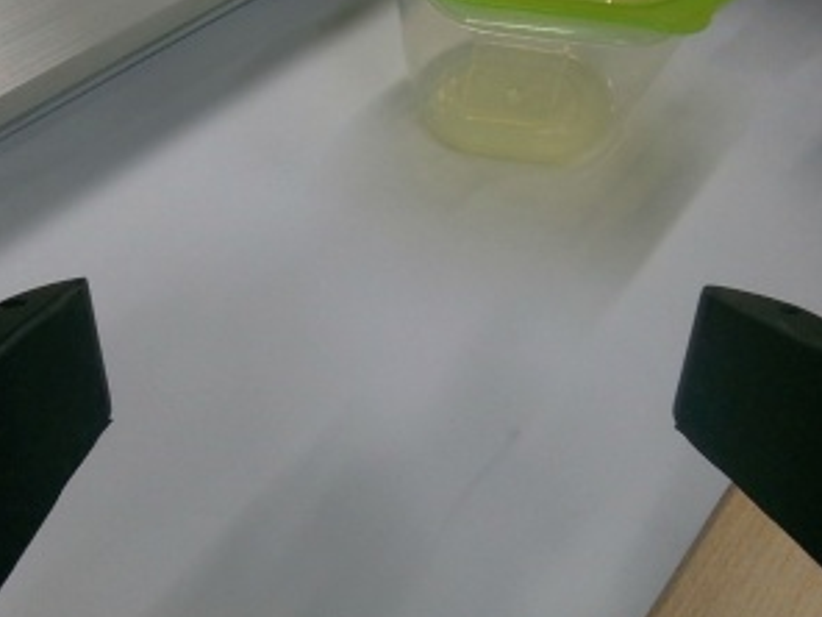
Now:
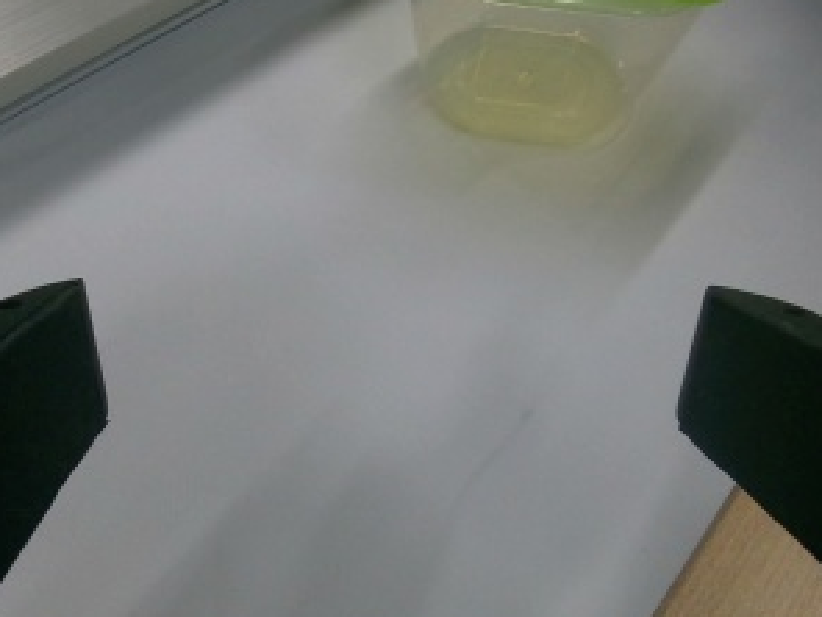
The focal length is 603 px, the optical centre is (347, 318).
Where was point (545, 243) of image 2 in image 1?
[536, 260]
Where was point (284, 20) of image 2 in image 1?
[278, 38]
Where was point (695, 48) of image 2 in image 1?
[683, 64]
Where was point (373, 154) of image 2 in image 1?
[366, 172]
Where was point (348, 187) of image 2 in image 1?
[341, 205]
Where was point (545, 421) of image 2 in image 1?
[537, 438]
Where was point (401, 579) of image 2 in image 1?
[395, 597]
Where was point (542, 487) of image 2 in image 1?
[534, 504]
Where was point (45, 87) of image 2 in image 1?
[41, 106]
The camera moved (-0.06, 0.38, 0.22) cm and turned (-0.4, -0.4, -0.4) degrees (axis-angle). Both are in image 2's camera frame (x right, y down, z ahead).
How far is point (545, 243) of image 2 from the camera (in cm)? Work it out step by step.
In image 1: (536, 260)
Lens distortion: small
With the camera's turn undone = (536, 260) rotated by (0.4, 0.4, 0.4) degrees = (541, 257)
Disparity in y = 257 − 243 = 14 px
Pixels from centre = 257 − 318 = -61 px
Depth = (focal length × move down − pixels from centre × move ahead) ÷ disparity = (603 × 0.38 − (-61) × 0.22) ÷ 14 = (229.14 − (-13.42)) ÷ 14 = 242.56 ÷ 14 = 17.3 cm
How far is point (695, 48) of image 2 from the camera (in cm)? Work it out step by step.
In image 1: (683, 64)
Lens distortion: small
With the camera's turn undone = (683, 64) rotated by (0.4, 0.4, 0.4) degrees = (691, 60)
Disparity in y = 60 − 48 = 12 px
Pixels from centre = 60 − 318 = -258 px
Depth = (focal length × move down − pixels from centre × move ahead) ÷ disparity = (603 × 0.38 − (-258) × 0.22) ÷ 12 = (229.14 − (-56.76)) ÷ 12 = 285.9 ÷ 12 = 23.8 cm
